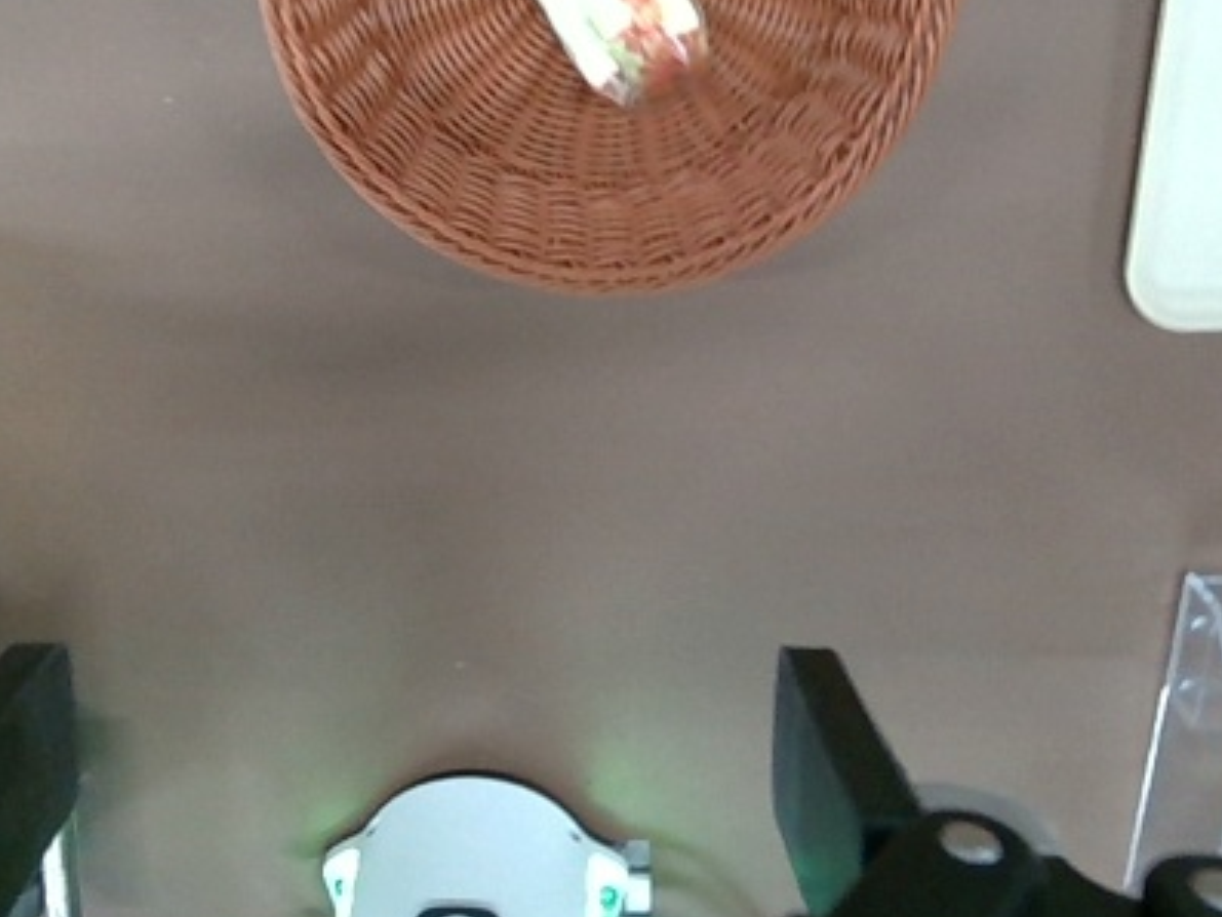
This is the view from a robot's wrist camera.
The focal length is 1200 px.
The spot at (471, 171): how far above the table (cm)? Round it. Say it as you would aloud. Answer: Two centimetres
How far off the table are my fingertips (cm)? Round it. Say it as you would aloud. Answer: Forty-four centimetres
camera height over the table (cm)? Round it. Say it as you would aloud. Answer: Fifty-seven centimetres
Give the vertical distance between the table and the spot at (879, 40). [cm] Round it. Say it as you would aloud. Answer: Four centimetres
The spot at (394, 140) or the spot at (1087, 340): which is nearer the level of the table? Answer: The spot at (1087, 340)
